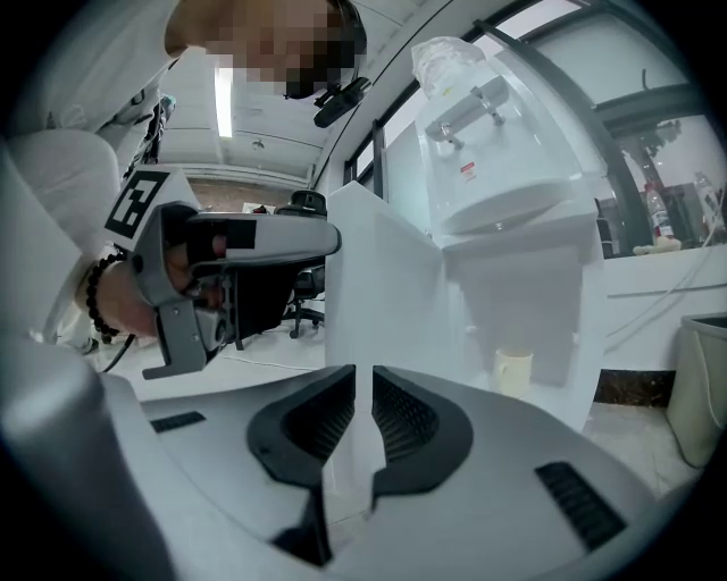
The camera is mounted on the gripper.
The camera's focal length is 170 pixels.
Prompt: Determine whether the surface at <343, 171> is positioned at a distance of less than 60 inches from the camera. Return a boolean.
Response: False

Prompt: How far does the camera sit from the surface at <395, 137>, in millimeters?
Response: Looks like 1559 millimeters.

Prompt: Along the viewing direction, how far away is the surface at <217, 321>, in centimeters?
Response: Around 9.5 centimeters.

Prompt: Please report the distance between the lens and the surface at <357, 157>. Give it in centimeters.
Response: The depth is 247.0 centimeters.

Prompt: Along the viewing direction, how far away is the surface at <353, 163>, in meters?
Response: The depth is 2.591 meters.

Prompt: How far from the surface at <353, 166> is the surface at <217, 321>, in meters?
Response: It's about 3.222 meters.

